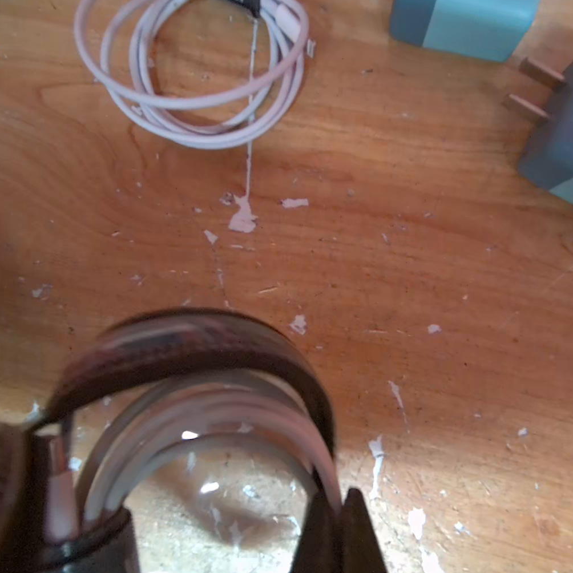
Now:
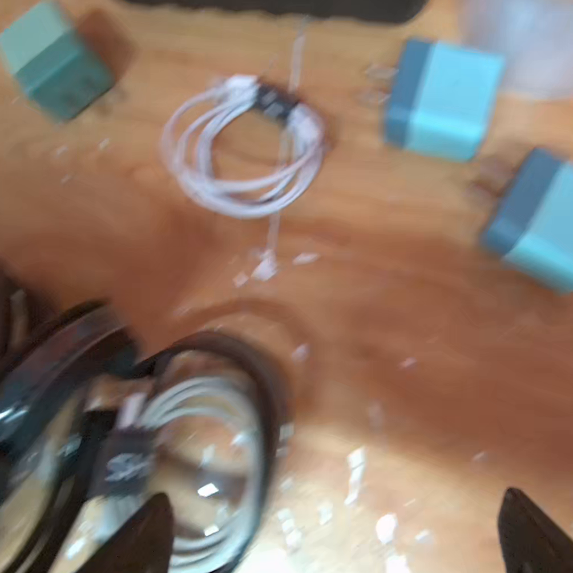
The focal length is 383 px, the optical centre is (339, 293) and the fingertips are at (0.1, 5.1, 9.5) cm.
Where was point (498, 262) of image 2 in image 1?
[545, 196]
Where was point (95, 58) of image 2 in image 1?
out of view
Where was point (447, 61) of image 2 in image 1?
out of view
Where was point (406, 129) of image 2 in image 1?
[427, 17]
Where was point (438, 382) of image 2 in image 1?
[470, 349]
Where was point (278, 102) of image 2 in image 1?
out of view
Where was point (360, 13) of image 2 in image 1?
out of view
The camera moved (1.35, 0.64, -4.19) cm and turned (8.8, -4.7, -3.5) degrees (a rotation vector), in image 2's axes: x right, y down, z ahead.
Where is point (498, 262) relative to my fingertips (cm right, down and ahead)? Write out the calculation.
Match in image 1: (545, 196)
Lens distortion: small
Without the rotation = (545, 196) rotated by (-8.8, 4.7, 3.5) degrees = (586, 267)
Parallax in x = 586 - 498 = 88 px
Pixels from centre = 586 - 339 = 247 px
Depth = (focal length * move right - pixels from centre * move ahead) / parallax = (383 * 1.35 - 247 * (-4.19)) / 88 = (517.05 - (-1034.93)) / 88 = 1551.98 / 88 = 17.6 cm
Right of the camera ≈ 7.4 cm
Down from the camera ≈ -1.3 cm
Offset = (right, down, depth) - fingertips = (7.4, -1.3, 17.6) - (0.1, 5.1, 9.5) = (7.3, -6.4, 8.1) cm
Would the fingertips close on that exact spot? no
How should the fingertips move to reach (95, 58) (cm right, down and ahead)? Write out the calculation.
Match in image 1: out of view, so can't triangulate
Estimated depth ≈ 21.3 cm
Right of the camera ≈ -13.5 cm
Down from the camera ≈ -12.2 cm
Offset = (right, down, depth) - fingertips = (-13.5, -12.2, 21.3) - (0.1, 5.1, 9.5) = (-13.6, -17.3, 11.8) cm
Would the fingertips close on that exact spot? no
